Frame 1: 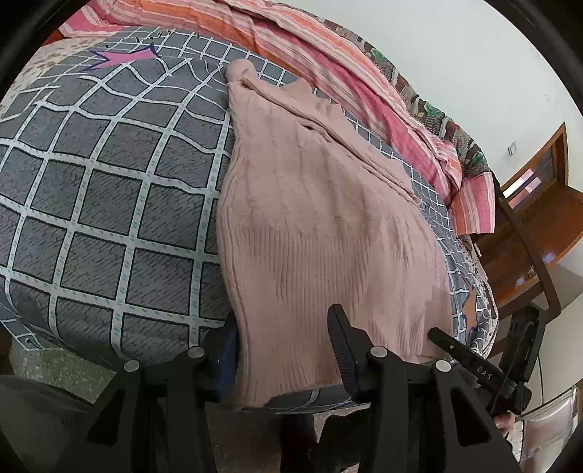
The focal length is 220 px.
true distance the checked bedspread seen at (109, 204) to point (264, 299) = 11 cm
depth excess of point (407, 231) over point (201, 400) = 18 cm
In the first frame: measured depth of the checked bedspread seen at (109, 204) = 10 cm
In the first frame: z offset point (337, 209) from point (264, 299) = 5 cm
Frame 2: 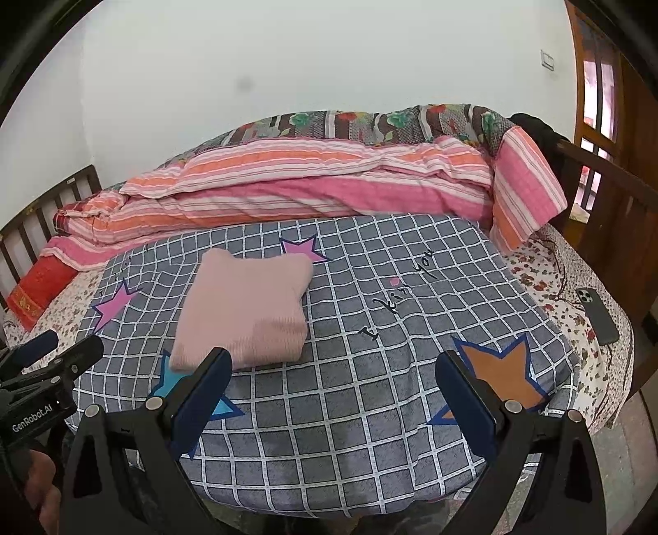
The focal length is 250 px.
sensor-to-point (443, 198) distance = 55 cm
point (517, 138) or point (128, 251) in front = point (517, 138)
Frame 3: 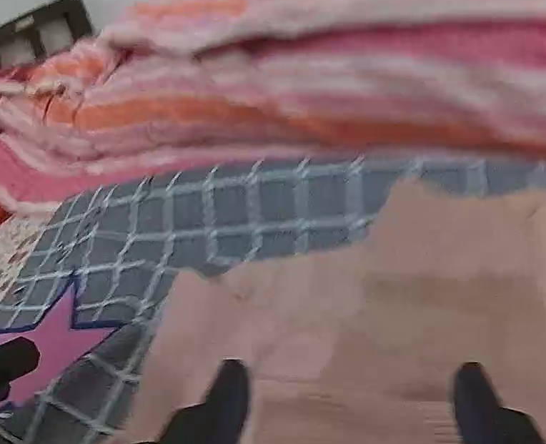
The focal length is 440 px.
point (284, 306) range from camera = 27 cm
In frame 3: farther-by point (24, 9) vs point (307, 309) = 70 cm
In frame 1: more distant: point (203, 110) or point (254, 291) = point (203, 110)
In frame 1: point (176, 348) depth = 10 cm
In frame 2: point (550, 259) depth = 45 cm
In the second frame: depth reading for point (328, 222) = 57 cm
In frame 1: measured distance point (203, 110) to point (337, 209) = 14 cm
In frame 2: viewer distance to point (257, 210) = 59 cm
